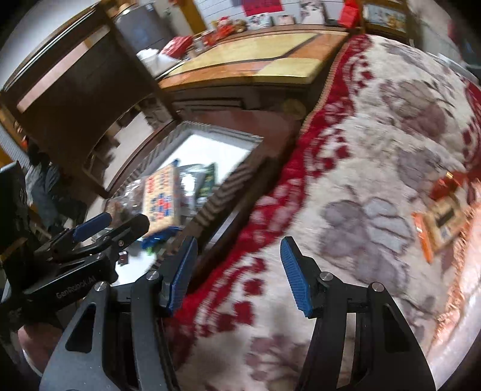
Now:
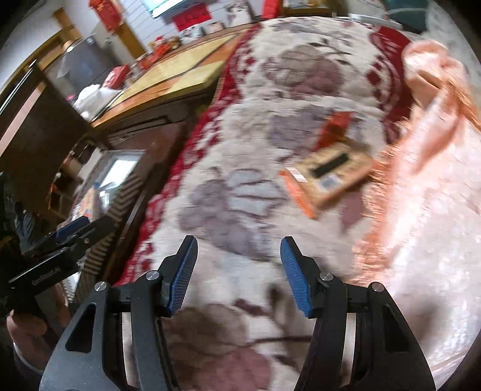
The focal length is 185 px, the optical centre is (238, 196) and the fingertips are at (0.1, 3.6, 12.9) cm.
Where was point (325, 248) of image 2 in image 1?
[435, 290]
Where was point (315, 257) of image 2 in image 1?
[430, 297]
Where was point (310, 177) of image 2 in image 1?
[435, 225]
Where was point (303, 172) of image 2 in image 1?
[432, 220]
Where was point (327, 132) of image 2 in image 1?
[446, 186]
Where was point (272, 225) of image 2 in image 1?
[406, 265]
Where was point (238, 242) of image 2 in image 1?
[386, 279]
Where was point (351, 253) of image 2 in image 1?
[447, 296]
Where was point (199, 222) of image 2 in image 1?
[348, 251]
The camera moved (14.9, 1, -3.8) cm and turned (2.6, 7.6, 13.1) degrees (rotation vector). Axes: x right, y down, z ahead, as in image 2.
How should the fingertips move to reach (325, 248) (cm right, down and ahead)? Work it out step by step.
Match in image 1: (435, 290)
Lens distortion: too large to triangulate
Depth by eye ≈ 15.9 cm
Right of the camera ≈ 8.3 cm
Down from the camera ≈ 5.0 cm
From the fingertips = (right, down, depth) - fingertips = (8.3, 5.0, 15.9) - (0.1, 3.6, 12.9) = (8.2, 1.4, 3.0) cm
Would the fingertips close on that exact spot? no
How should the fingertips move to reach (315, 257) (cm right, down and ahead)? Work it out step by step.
Match in image 1: (430, 297)
Lens distortion: too large to triangulate
Depth by eye ≈ 15.5 cm
Right of the camera ≈ 7.1 cm
Down from the camera ≈ 5.7 cm
From the fingertips = (right, down, depth) - fingertips = (7.1, 5.7, 15.5) - (0.1, 3.6, 12.9) = (7.0, 2.1, 2.6) cm
Would the fingertips close on that exact spot? no
